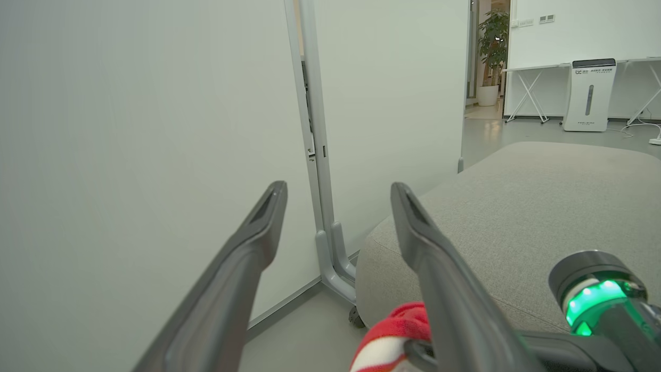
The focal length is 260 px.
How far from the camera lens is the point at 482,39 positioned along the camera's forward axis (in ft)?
13.907

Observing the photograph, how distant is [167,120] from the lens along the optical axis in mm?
511

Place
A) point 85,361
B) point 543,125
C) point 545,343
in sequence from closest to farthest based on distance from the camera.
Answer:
point 545,343
point 85,361
point 543,125

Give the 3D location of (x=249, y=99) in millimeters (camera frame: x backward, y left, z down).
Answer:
(-612, 192, -206)

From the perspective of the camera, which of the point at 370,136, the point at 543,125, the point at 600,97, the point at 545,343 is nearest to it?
the point at 545,343

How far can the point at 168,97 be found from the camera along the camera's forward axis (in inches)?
19.82

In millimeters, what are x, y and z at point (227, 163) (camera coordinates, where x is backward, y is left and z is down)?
(-608, 241, -53)

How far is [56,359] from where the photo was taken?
456 mm

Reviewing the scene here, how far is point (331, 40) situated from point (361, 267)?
0.619 meters

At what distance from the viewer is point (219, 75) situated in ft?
1.832

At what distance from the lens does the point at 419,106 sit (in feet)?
3.530

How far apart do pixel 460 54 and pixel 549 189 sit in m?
0.870

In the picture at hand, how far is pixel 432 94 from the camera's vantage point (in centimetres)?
112.4

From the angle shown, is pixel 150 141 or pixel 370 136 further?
pixel 370 136

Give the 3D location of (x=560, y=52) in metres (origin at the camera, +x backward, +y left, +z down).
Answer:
(-2.894, -2.717, -1.577)

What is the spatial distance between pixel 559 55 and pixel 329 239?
3807 mm

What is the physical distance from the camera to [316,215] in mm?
825

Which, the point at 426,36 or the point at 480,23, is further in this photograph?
the point at 480,23

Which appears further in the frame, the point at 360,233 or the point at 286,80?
the point at 360,233

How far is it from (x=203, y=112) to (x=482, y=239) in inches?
24.59

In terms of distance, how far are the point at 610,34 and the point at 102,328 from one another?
14.376 ft

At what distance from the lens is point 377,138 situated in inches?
37.07

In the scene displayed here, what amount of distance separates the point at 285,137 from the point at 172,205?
0.313m
